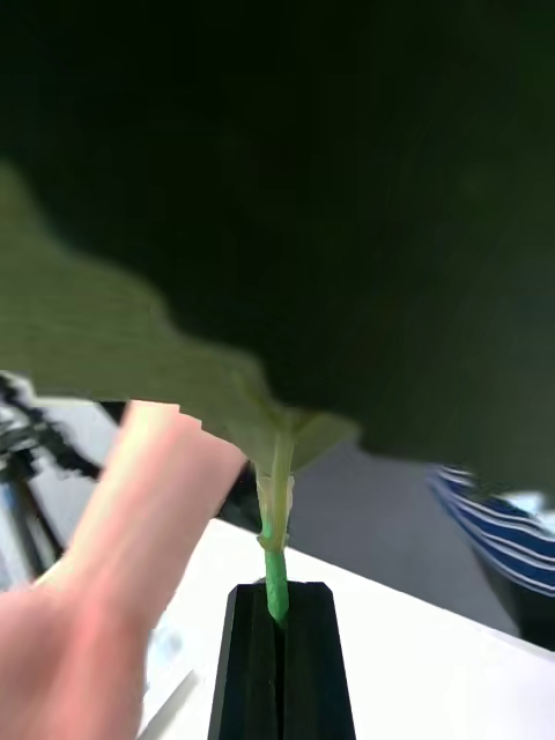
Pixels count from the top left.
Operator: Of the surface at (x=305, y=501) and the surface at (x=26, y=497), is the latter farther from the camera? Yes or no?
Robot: no
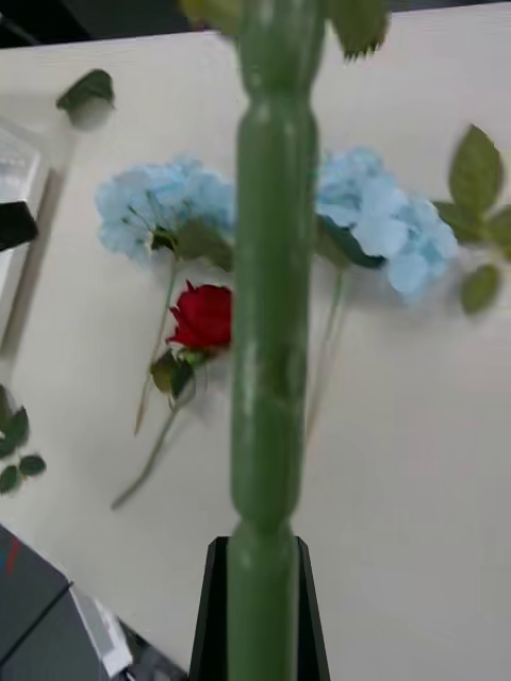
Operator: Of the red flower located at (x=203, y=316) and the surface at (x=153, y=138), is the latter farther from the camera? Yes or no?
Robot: yes
